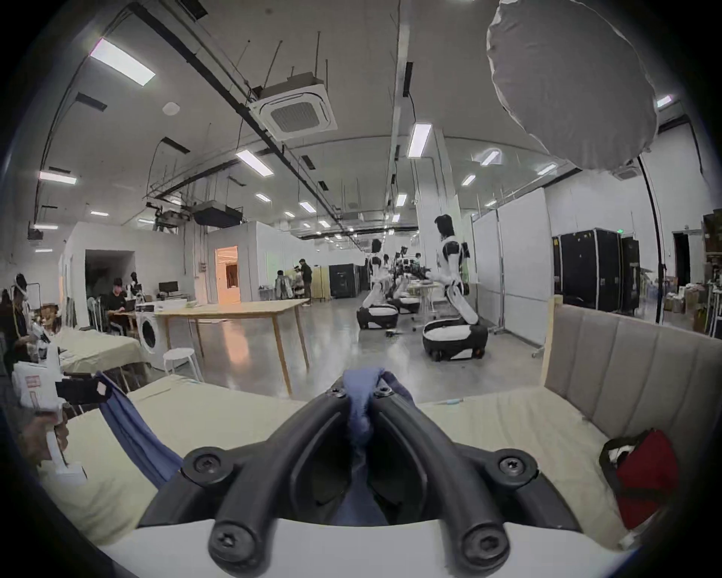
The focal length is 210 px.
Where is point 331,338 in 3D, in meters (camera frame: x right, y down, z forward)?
(-0.487, 0.798, 3.376)

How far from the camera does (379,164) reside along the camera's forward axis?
6.713 meters

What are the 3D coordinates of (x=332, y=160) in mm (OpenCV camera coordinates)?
(-985, -4434, 6481)

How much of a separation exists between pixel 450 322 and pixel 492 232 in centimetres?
160.6

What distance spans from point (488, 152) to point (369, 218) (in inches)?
206.20

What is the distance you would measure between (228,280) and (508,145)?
426.12 inches

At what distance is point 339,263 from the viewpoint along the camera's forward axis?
7992mm

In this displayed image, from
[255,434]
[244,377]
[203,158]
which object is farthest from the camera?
[203,158]

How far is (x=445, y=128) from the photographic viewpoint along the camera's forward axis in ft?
15.448

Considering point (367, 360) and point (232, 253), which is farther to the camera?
point (232, 253)

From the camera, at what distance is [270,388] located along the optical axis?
70.84 inches

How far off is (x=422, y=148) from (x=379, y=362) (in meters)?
3.935

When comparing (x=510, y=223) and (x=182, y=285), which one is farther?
(x=182, y=285)

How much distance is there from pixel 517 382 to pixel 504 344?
960mm

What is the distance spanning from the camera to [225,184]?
6.166 meters

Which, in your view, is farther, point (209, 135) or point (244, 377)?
point (209, 135)

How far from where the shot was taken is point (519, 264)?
7.089 feet

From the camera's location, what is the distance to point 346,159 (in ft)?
21.152

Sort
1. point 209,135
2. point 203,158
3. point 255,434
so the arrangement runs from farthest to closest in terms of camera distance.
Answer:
point 203,158
point 209,135
point 255,434

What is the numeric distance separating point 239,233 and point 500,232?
24.005 feet

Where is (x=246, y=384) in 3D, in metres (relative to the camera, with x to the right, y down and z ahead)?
(-1.189, 0.979, 1.861)

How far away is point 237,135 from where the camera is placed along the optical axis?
12.627ft

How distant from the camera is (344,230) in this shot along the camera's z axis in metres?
7.929
